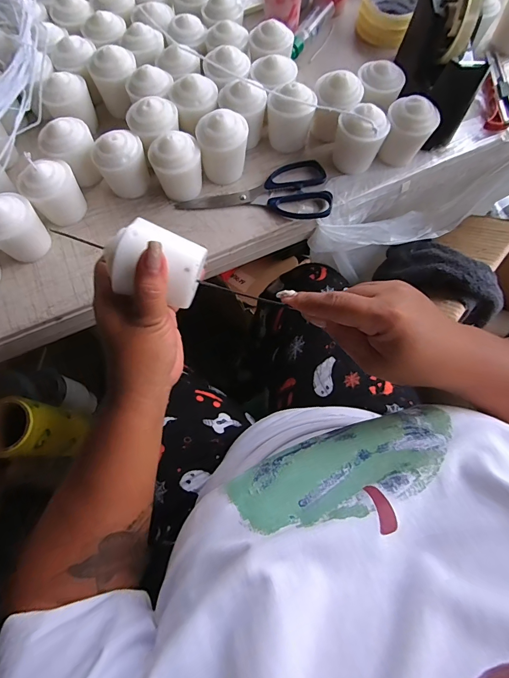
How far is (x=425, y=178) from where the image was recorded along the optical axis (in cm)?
47.2

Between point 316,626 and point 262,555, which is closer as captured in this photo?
point 316,626

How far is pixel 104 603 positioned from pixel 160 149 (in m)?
0.401

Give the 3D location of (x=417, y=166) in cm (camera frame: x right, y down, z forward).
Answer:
(20.7, -22.1, 45.4)

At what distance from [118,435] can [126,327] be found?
0.276 feet

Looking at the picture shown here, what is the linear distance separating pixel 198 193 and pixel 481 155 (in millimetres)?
385

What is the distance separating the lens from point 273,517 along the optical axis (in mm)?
229

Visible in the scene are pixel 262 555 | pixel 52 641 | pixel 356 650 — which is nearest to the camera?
pixel 356 650

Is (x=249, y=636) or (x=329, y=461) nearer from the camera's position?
(x=249, y=636)

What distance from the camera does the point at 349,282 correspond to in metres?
0.615

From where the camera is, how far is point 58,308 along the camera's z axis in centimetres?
38.7

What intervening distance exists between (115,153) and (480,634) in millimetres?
457

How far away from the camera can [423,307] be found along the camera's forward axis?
0.251 m

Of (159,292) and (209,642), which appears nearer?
(209,642)

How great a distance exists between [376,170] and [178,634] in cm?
48.7

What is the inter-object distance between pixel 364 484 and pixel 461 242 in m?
0.515

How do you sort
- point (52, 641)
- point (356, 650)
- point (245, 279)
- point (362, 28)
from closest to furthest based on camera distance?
point (356, 650) → point (52, 641) → point (362, 28) → point (245, 279)

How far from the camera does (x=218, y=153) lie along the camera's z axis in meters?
0.390

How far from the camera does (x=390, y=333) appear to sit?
24.3cm

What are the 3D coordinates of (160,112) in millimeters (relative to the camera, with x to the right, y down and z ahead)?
(-107, -257, 388)

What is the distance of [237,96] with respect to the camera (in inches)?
15.61

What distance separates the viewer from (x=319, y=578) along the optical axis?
0.196 m

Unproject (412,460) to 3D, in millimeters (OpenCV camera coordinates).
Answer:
(101, 76, 241)
